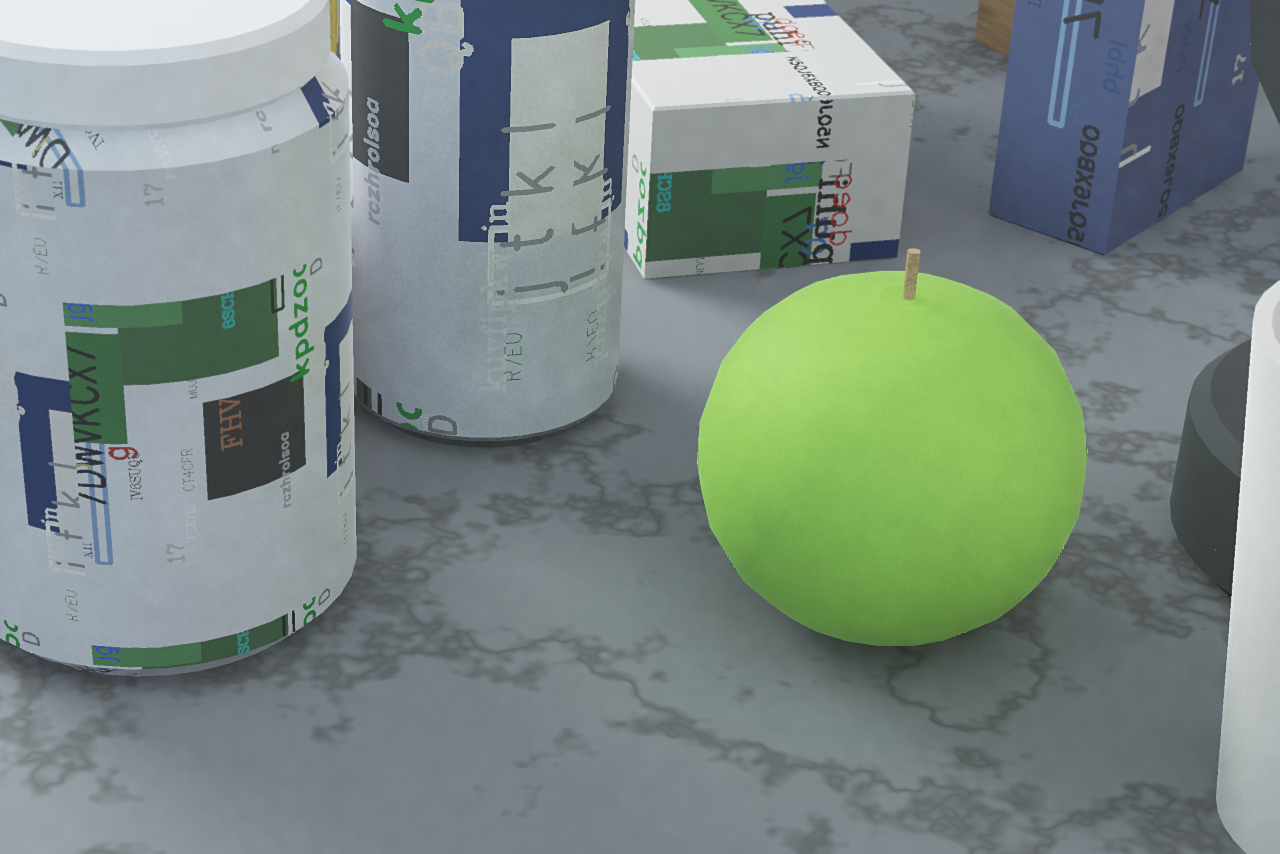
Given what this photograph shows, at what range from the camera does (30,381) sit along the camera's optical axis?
434 millimetres

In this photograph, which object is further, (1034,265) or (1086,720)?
(1034,265)

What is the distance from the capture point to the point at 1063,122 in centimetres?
65.5

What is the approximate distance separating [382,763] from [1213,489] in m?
0.188

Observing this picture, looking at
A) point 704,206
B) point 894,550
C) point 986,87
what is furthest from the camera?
point 986,87

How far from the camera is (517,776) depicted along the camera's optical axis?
1.475ft

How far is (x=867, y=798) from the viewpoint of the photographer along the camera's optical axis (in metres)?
0.449

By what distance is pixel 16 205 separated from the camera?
416 millimetres

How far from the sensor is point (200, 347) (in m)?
0.433

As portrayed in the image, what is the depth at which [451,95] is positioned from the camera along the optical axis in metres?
0.508

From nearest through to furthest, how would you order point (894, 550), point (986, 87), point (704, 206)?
point (894, 550) → point (704, 206) → point (986, 87)

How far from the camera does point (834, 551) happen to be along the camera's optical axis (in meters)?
0.456

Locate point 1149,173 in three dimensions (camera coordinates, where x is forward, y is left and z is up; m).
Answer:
(0.666, -0.143, 0.071)

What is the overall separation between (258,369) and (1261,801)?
0.200 m

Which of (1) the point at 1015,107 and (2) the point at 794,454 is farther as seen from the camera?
(1) the point at 1015,107

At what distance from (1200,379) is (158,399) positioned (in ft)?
0.772

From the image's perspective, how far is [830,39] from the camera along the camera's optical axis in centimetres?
66.1

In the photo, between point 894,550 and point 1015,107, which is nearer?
point 894,550

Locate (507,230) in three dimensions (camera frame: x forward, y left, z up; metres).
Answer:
(0.524, 0.029, 0.043)

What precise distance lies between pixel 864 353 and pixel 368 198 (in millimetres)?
134

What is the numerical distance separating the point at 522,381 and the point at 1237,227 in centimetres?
24.8

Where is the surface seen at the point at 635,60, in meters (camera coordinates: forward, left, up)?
(0.640, 0.001, 0.099)

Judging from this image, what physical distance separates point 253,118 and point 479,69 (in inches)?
3.57
